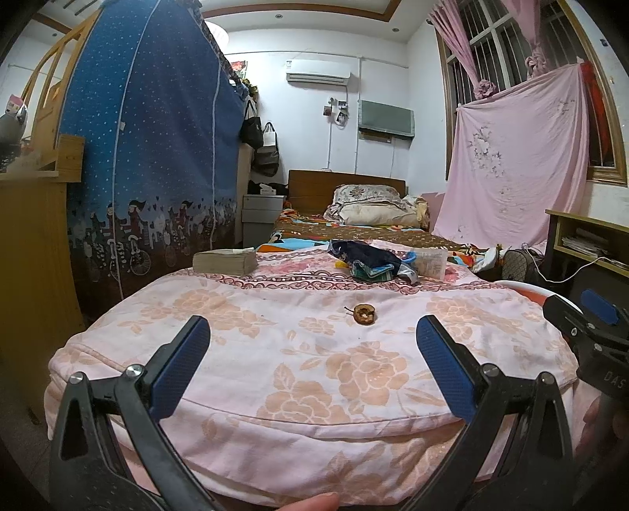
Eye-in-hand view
Where along the depth axis is the small brown fruit core seen at 364,314, counting from the camera? I'd estimate 0.25 metres.
Let me know the depth of the point at 243,270. Roughly 0.36 metres.
Compute the depth of the point at 254,123 in camera coordinates. Roughly 1.95 metres.
